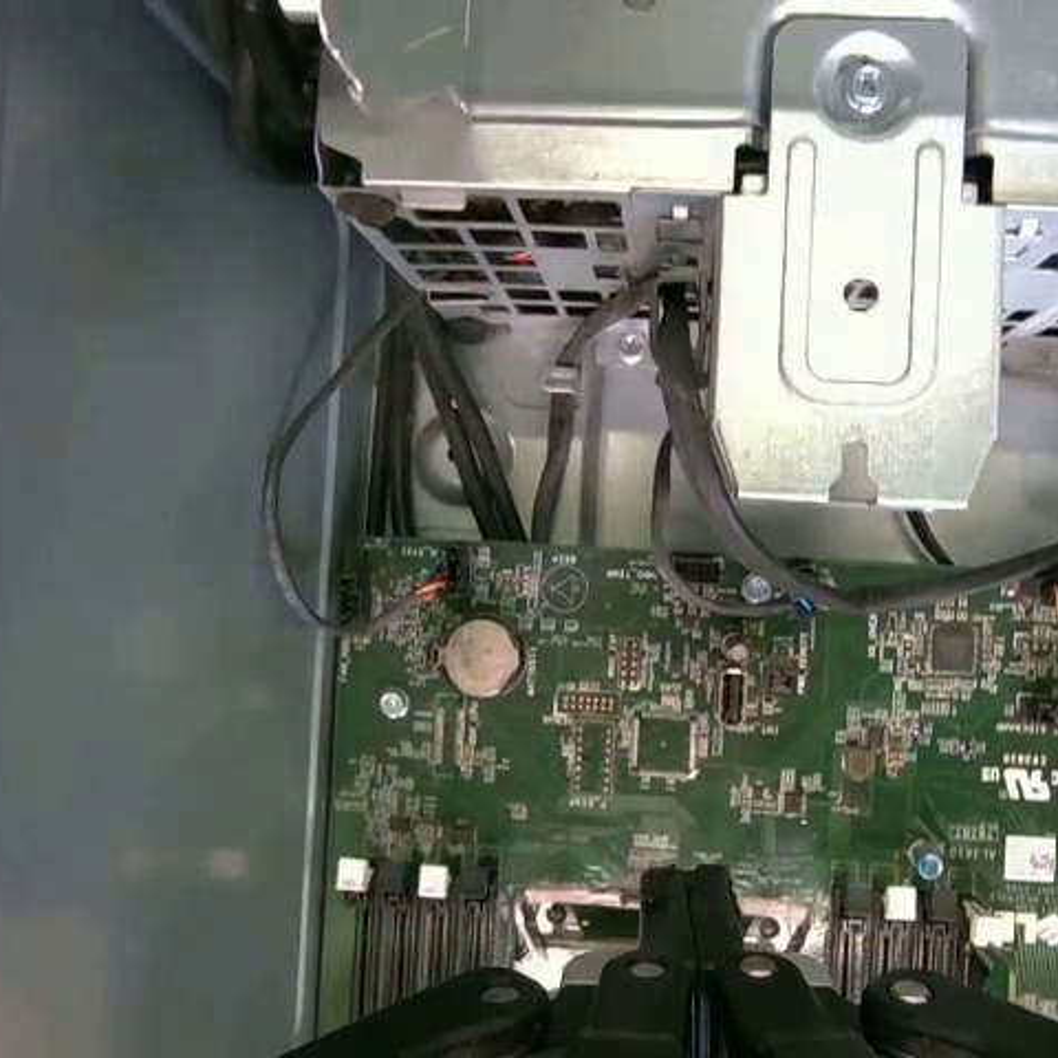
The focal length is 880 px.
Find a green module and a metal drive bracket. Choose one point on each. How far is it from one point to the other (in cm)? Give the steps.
Green module: pixel (973, 799), depth ≈ 22.6 cm
Metal drive bracket: pixel (854, 358), depth ≈ 14.8 cm
Difference in the image plane ≈ 11.1 cm
Depth difference = 22.6 − 14.8 = 7.8 cm
Distance = √(difference in the image plane² + depth difference²) = √(11.1² + 7.8²) = 13.6 cm
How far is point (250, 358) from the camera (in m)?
0.184
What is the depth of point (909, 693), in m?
0.228
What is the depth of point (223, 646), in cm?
17.9
